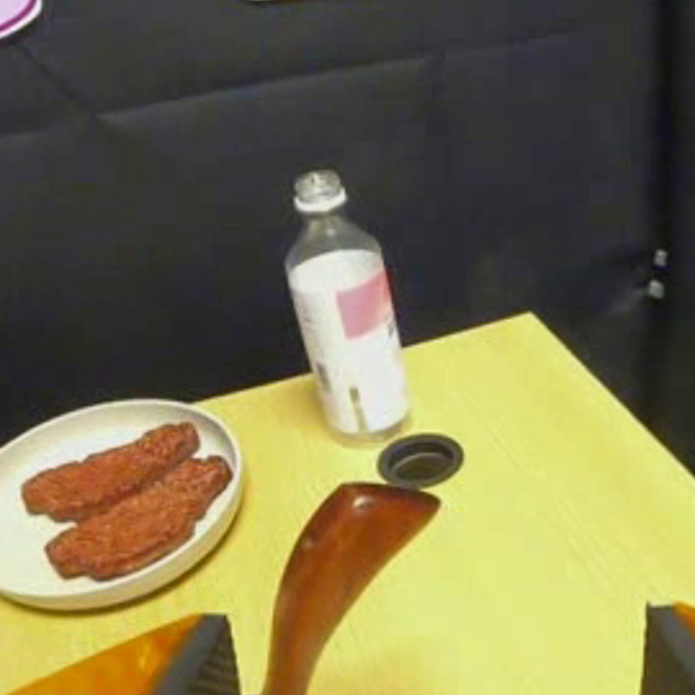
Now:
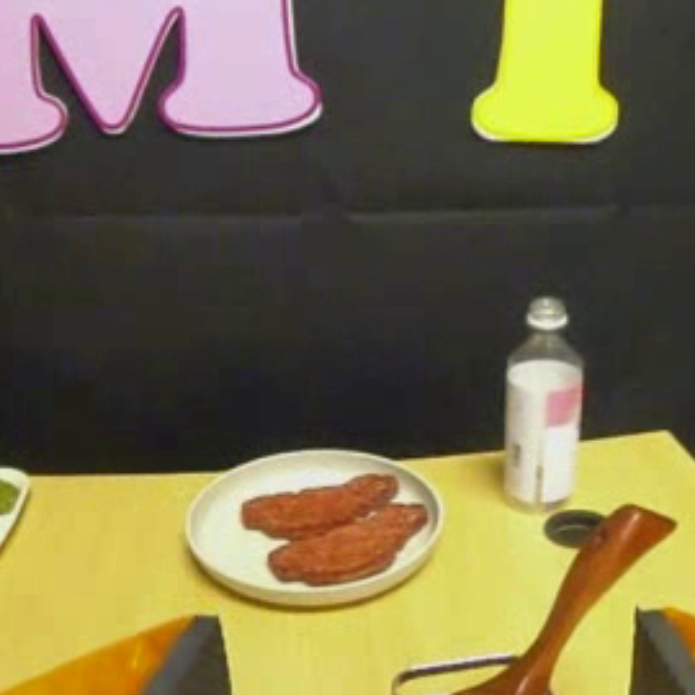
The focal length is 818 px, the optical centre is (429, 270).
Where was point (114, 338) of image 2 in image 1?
out of view
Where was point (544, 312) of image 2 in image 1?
[315, 192]
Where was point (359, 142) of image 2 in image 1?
[96, 32]
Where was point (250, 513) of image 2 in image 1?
[31, 496]
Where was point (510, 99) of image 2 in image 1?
out of view
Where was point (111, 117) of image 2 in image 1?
out of view
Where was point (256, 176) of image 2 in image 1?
out of view
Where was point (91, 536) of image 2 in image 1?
out of view
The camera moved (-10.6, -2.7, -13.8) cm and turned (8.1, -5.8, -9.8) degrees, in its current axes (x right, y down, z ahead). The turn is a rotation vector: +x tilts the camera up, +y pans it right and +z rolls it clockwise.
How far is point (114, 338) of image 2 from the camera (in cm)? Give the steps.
Match in image 1: out of view, so can't triangulate
Estimated depth ≈ 75.8 cm
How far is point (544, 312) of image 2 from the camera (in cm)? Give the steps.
Match in image 1: (315, 192)
Lens distortion: too large to triangulate
Estimated depth ≈ 62.8 cm
